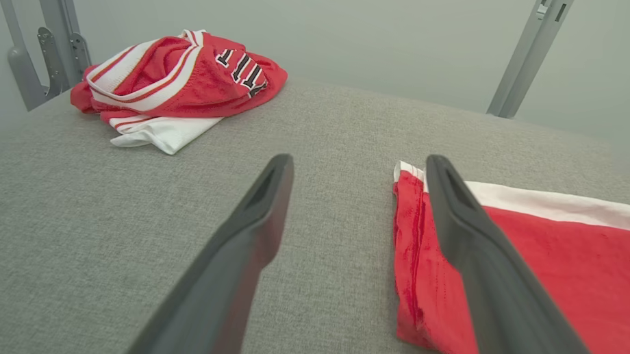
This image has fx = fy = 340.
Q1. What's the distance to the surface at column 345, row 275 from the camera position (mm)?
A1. approximately 217mm

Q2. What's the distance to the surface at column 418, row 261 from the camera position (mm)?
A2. approximately 217mm

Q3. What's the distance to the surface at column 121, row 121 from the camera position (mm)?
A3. approximately 288mm

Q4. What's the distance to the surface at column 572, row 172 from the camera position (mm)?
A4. approximately 333mm

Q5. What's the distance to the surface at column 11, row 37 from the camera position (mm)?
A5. approximately 646mm

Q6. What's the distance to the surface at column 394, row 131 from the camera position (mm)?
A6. approximately 354mm

